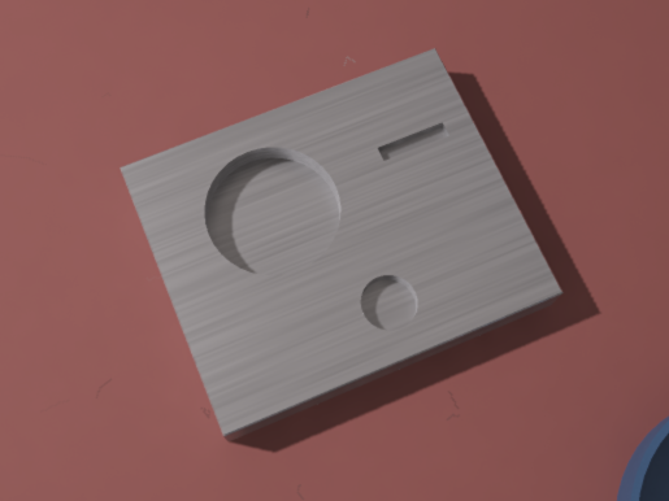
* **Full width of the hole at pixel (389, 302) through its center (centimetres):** 2 cm
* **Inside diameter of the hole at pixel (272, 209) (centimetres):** 5 cm
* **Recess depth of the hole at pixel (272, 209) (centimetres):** 1 cm
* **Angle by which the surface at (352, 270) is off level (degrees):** 0°
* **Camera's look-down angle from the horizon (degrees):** 73°
